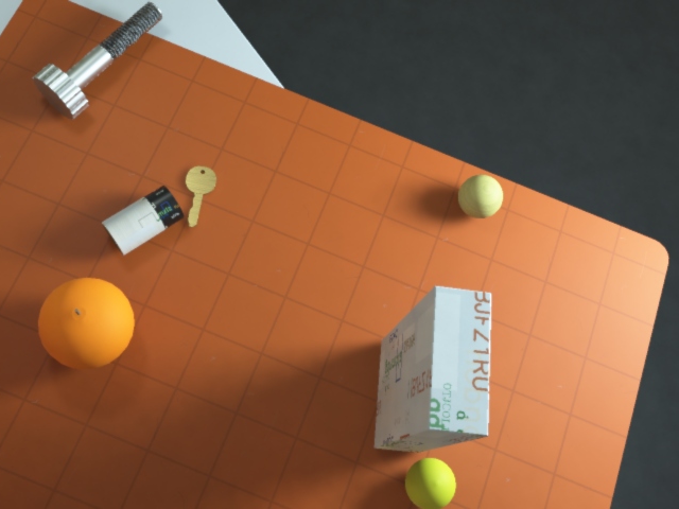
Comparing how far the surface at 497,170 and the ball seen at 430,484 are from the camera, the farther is the surface at 497,170.
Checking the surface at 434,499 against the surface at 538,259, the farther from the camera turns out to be the surface at 538,259.
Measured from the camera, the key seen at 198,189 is 26.1 inches away.
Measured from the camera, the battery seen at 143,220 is 24.3 inches away.
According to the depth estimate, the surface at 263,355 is 24.7 inches from the camera.
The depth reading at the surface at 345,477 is 23.9 inches.
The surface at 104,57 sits 25.9 inches from the camera.
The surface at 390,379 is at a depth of 22.9 inches.
